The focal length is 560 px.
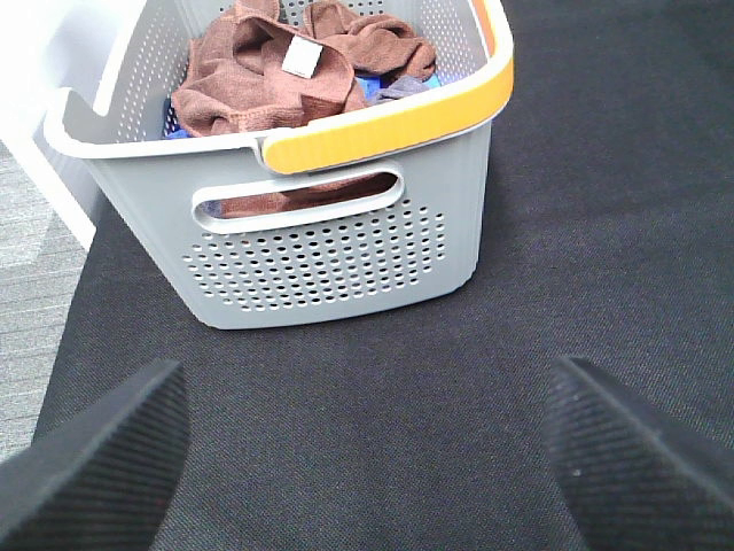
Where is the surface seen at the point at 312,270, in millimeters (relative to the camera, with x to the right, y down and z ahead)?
(-35, 13, 379)

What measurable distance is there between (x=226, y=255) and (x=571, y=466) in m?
0.284

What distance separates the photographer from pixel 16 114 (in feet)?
1.752

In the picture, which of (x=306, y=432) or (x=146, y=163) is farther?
(x=306, y=432)

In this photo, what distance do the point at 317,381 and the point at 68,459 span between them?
0.333 meters

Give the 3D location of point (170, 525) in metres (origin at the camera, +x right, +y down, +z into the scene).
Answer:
(-0.121, 0.170, 0.354)

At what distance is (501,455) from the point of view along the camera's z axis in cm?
35.7

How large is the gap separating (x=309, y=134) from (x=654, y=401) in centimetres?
27.7

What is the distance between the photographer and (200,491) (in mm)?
366

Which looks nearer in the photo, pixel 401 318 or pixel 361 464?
pixel 361 464

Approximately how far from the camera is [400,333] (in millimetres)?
423

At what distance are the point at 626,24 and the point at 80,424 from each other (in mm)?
709

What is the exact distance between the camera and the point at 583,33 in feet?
2.110

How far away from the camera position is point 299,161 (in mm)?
289

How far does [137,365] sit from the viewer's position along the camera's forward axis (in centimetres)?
43.3

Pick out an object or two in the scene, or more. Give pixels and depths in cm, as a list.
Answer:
- grey perforated basket (334, 246): 36.2 cm
- reddish-brown towel (270, 78): 48.6 cm

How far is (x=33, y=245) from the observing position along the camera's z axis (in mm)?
1513

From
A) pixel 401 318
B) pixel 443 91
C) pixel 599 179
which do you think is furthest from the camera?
pixel 599 179
